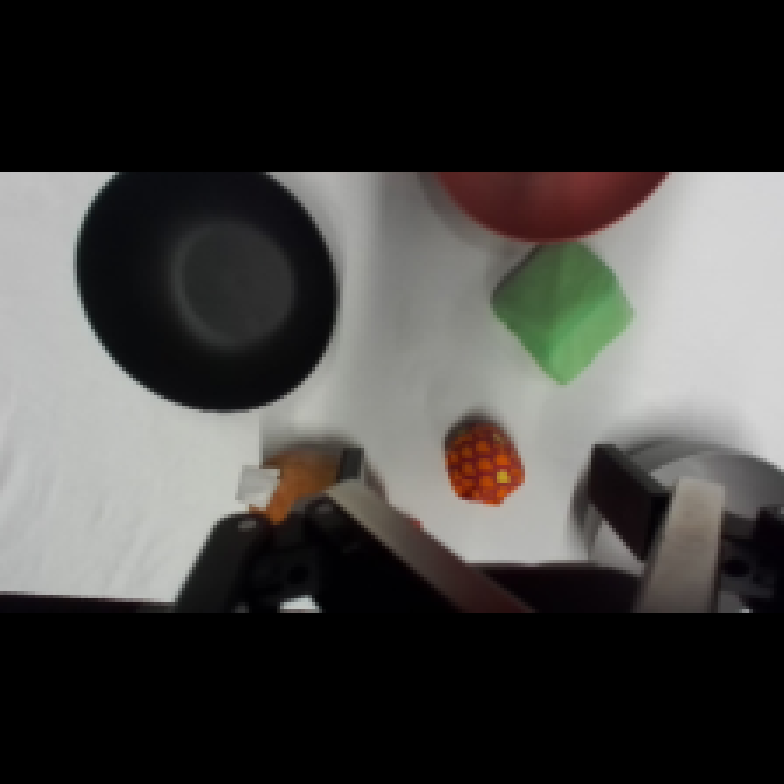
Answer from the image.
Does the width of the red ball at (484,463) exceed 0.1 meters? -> No.
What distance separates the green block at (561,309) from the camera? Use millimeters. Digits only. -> 318
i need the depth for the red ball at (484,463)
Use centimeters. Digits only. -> 34.7
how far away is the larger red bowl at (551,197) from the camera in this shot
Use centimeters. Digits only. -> 32.6
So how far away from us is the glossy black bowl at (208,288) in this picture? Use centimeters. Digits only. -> 34.9
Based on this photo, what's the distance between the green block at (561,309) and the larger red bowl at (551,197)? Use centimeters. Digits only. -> 8.9
